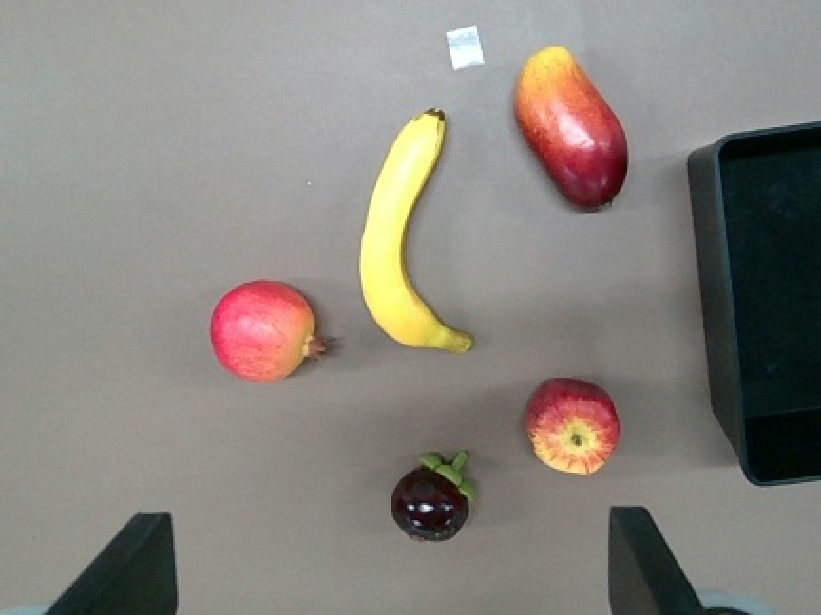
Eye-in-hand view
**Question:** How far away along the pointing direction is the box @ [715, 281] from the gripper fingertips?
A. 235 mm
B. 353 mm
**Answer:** B

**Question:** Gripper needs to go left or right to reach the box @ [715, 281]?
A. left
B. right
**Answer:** B

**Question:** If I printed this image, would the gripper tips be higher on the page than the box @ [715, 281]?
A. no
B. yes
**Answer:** A

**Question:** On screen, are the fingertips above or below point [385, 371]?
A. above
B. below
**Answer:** B

